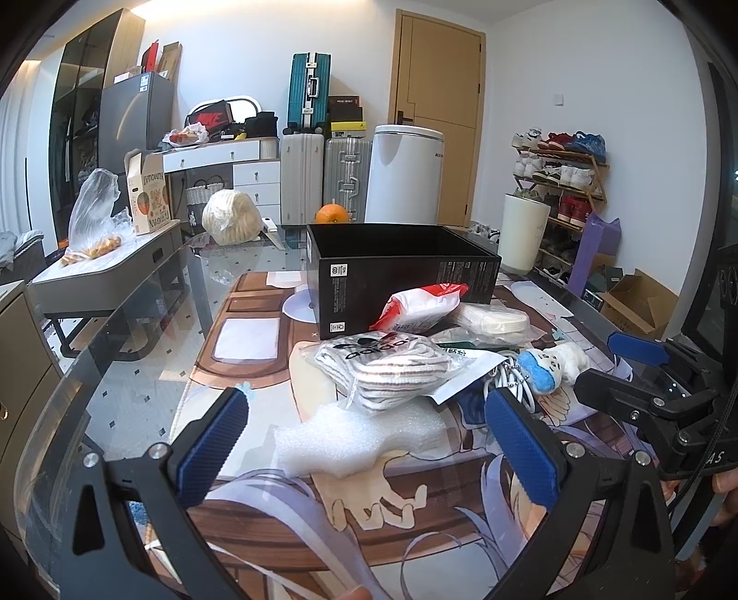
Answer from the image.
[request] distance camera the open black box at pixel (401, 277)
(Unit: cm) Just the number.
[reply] 23.5
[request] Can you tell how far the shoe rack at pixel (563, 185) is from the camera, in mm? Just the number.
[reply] 1228
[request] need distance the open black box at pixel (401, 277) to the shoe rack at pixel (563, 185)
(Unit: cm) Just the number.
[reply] 162.1
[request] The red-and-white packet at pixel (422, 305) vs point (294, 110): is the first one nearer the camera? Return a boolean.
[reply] true
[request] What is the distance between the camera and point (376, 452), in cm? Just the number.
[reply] 13.2
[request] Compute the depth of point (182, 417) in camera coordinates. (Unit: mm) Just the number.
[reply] 150
